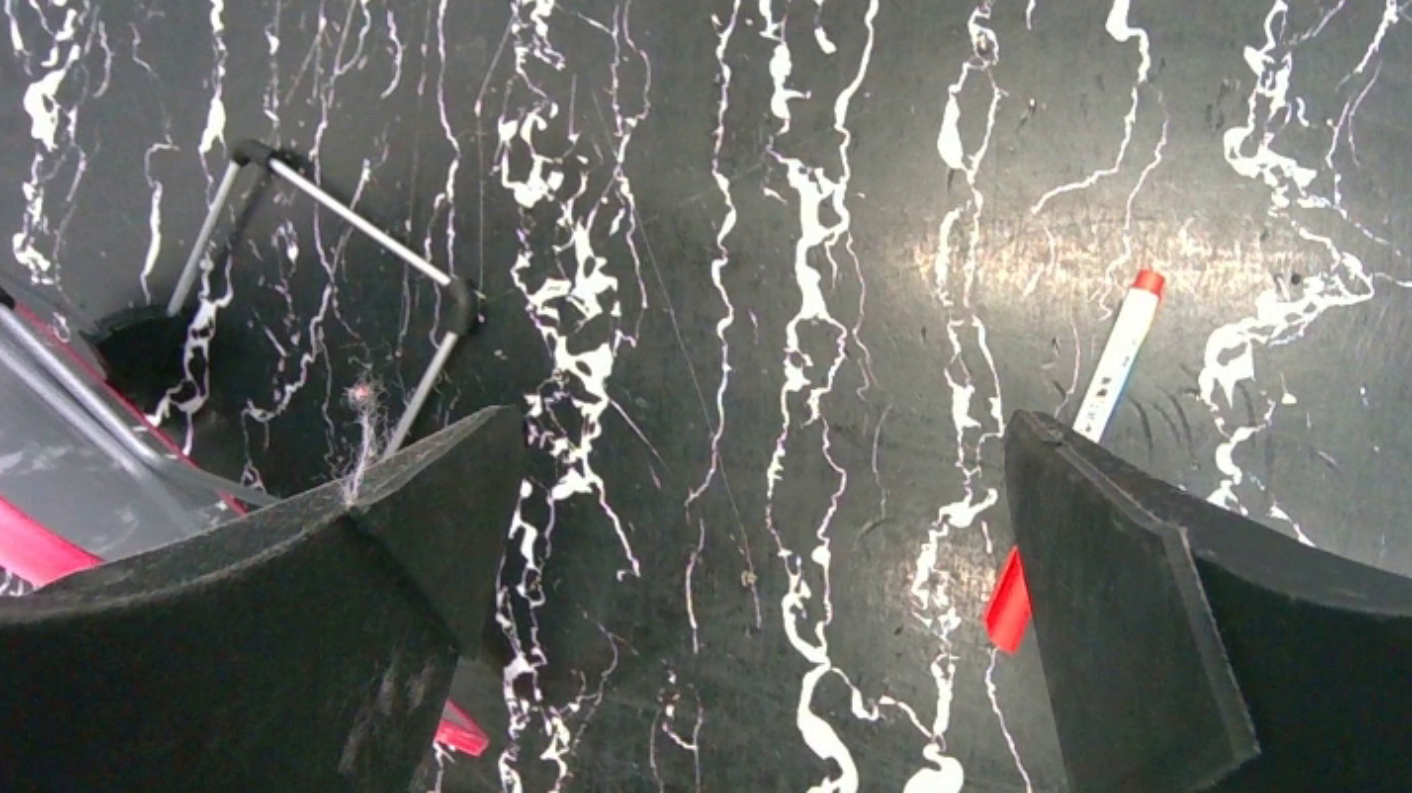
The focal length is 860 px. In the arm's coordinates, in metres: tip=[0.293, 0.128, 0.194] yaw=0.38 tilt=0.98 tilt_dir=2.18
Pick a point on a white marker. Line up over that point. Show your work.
White marker: pixel (1138, 309)
Where the gripper would land: (932, 404)
Error right in the image ≈ 0.073 m
Error up in the image ≈ 0.032 m
Image right, in the arm's axes = (cos(yaw), sin(yaw)) = (cos(0.38), sin(0.38)) = (0.929, 0.371)
Image up, in the arm's axes = (-sin(yaw), cos(yaw)) = (-0.371, 0.929)
Move = error right · image right + error up · image up = 0.073 · (0.929, 0.371) + 0.032 · (-0.371, 0.929) = (0.056, 0.057) m
New position = tip + move = (0.293, 0.128) + (0.056, 0.057) = (0.349, 0.185) m
Length of the move = √(0.056² + 0.057²) = 0.080 m
Lined up to begin with (within 0.02 m)? 0.080 ≥ 0.02, so no
